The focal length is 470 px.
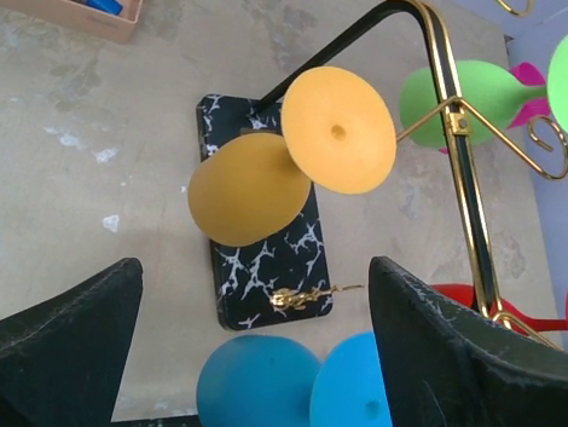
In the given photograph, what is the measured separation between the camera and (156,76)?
522 mm

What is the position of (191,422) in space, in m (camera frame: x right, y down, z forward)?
(-0.089, 0.202, 0.462)

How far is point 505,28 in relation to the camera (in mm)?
996

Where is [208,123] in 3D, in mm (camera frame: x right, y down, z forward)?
(-85, -101, 523)

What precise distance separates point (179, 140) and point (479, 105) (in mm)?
309

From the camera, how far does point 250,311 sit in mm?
499

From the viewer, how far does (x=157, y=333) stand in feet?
1.516

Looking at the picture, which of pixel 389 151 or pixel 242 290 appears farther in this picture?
pixel 242 290

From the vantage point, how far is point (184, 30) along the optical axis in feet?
1.823

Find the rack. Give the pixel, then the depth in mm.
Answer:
(456,136), 320 mm

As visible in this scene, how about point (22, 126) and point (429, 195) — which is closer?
point (22, 126)

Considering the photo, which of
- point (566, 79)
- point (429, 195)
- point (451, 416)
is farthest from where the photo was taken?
point (429, 195)

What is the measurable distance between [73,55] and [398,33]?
0.536 m

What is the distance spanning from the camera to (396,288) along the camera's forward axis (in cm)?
11.7

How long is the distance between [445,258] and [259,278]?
0.335 m

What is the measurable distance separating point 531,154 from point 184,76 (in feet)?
2.410

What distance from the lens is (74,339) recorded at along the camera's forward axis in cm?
9.8

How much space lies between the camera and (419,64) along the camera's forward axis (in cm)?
79.6
